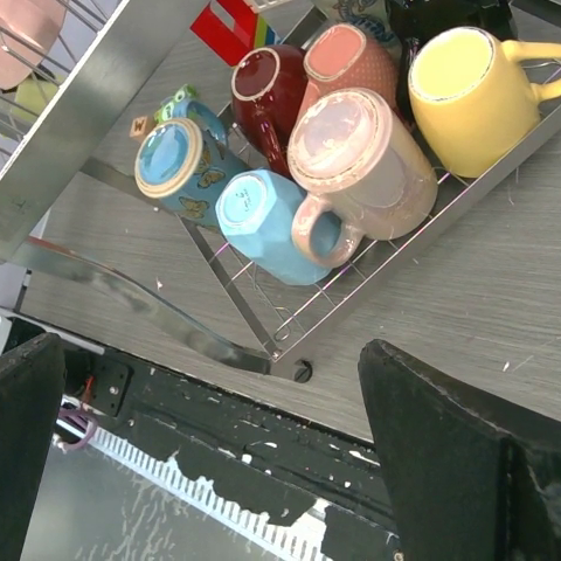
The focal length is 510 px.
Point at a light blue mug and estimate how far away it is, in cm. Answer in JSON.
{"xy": [187, 166], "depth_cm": 46.5}
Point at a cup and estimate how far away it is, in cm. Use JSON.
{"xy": [476, 98], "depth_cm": 33.6}
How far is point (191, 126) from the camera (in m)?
0.479
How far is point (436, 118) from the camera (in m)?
0.356
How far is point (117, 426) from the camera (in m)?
0.666
